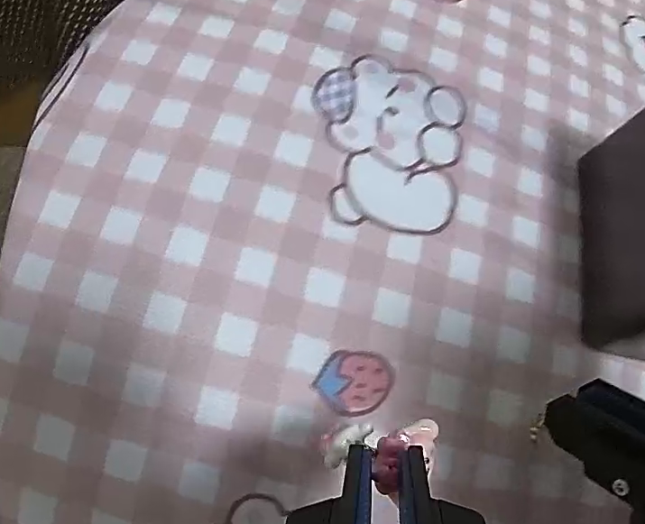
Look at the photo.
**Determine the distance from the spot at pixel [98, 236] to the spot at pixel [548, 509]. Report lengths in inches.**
7.3

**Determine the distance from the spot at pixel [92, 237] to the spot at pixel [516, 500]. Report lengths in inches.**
6.8

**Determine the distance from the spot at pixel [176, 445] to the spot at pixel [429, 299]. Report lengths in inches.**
3.9

